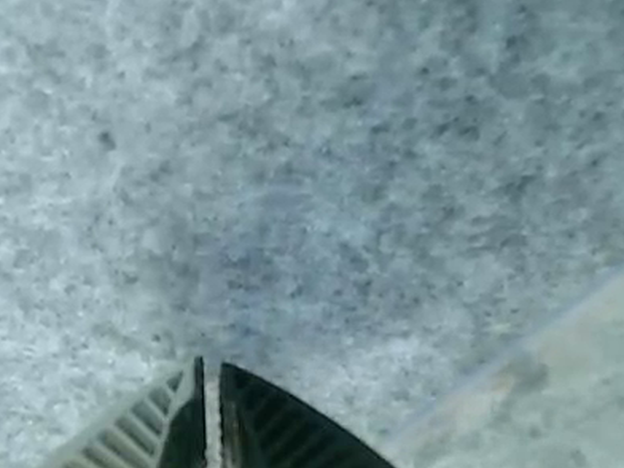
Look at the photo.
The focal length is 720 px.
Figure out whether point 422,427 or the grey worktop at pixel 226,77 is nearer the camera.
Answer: the grey worktop at pixel 226,77
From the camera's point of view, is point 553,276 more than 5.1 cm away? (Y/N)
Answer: Y
